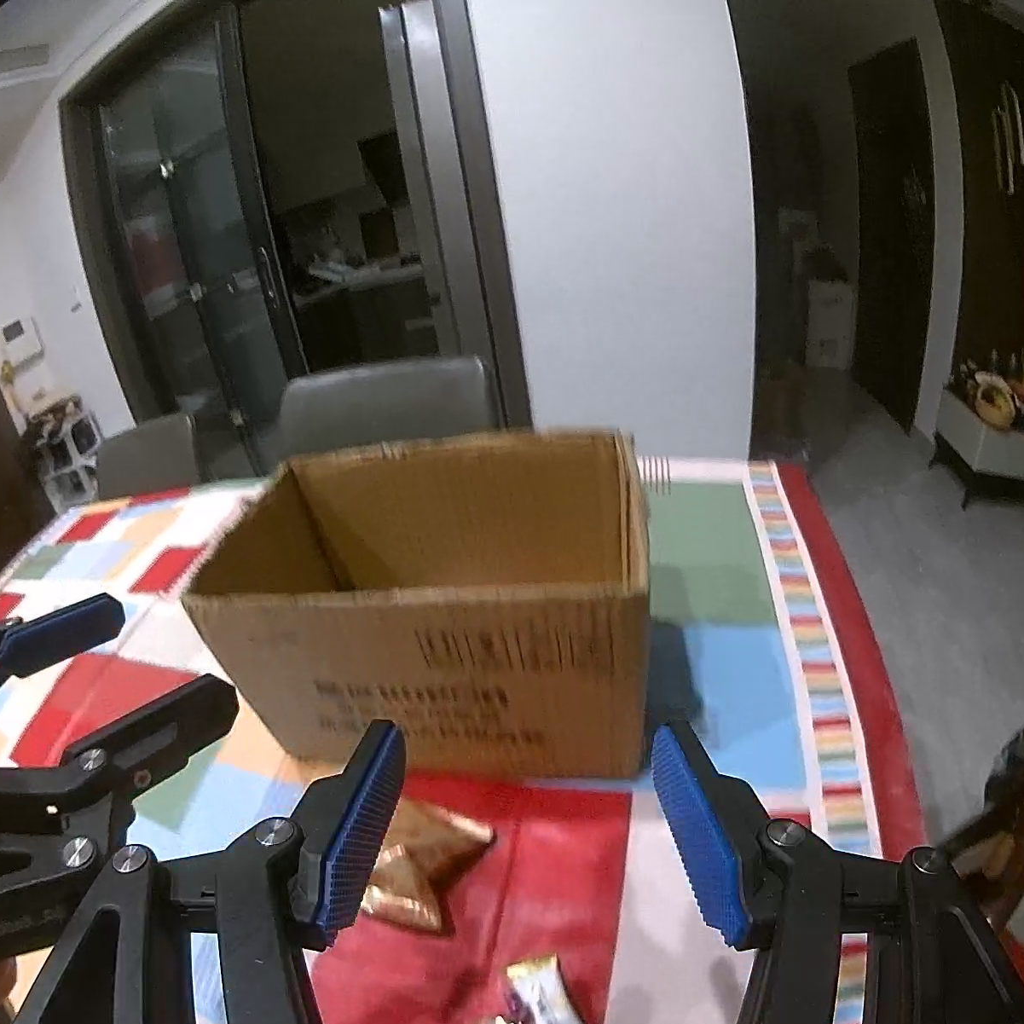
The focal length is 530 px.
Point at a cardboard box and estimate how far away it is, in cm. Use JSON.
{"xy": [409, 625], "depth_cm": 21.5}
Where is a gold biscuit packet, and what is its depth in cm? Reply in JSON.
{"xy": [433, 844], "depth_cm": 24.7}
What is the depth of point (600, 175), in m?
0.92
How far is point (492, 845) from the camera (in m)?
0.27
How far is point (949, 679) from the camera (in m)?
1.06
